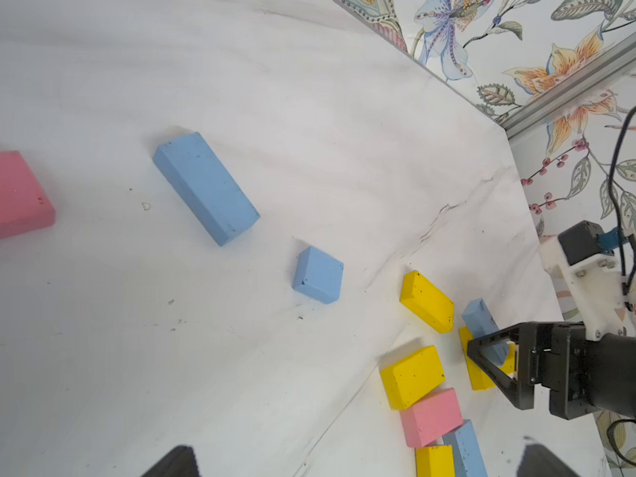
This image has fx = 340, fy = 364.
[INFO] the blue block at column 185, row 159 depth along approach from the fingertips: 14.0 cm
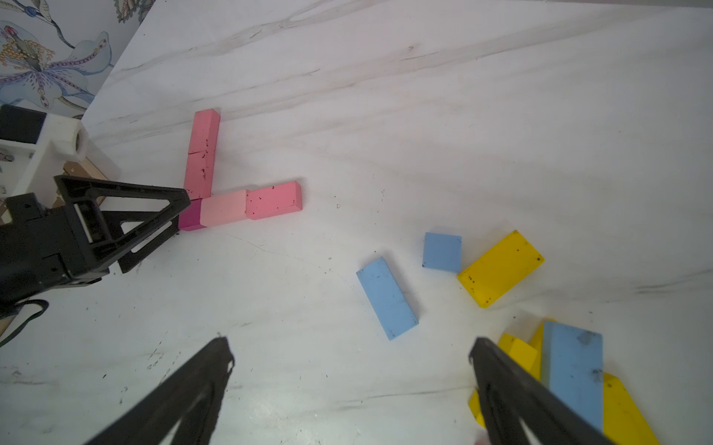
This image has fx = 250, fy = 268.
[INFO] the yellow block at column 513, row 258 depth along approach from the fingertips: 10.5 cm
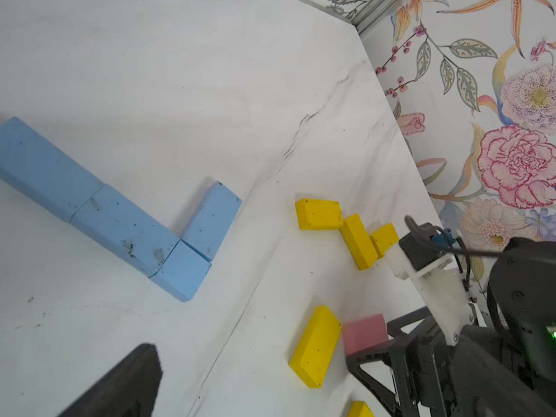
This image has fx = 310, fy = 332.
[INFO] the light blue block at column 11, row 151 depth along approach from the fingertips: 10.6 cm
